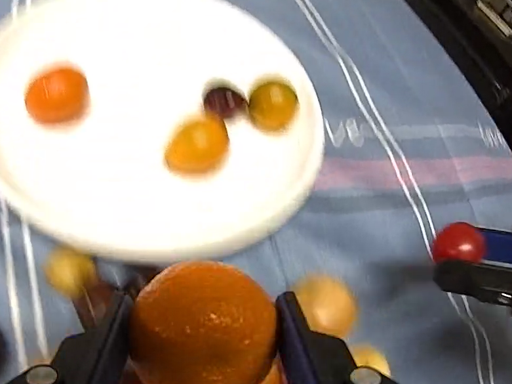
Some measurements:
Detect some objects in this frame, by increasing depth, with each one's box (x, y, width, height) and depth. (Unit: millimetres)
- dark purple fruit: [73, 280, 44, 50], 182 mm
- yellow orange fruit: [43, 247, 54, 52], 204 mm
- yellow orange fruit: [349, 344, 42, 33], 210 mm
- yellow orange fruit: [292, 274, 66, 64], 218 mm
- yellow orange fruit: [164, 113, 65, 62], 244 mm
- dark purple fruit: [203, 83, 45, 36], 281 mm

